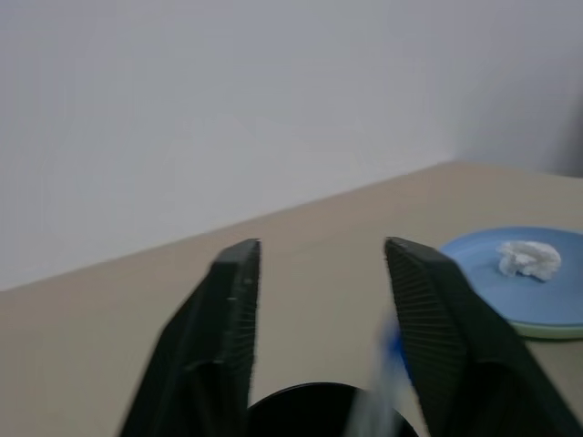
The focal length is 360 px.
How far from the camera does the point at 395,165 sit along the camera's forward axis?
0.886 m

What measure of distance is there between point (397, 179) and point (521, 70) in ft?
1.516

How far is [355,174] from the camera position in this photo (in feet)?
2.801

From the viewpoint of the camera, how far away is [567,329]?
0.300 metres

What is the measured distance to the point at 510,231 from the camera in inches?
17.87

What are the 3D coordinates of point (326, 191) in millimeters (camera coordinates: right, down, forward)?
(91, -63, 839)

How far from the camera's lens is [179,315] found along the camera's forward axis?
6.9 cm

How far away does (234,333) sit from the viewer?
6.5 cm

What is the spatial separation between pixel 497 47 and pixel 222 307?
1.082 metres

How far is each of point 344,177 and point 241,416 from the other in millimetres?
802

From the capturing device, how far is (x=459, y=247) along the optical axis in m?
0.454

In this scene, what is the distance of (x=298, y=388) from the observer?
187 mm

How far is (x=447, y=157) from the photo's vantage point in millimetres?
935

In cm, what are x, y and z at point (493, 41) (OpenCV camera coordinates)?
(51.2, -44.1, 87.8)

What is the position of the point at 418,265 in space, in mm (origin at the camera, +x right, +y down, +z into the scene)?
(28, 10, 77)

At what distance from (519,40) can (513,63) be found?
0.179 ft

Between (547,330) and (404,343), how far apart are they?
0.981 feet
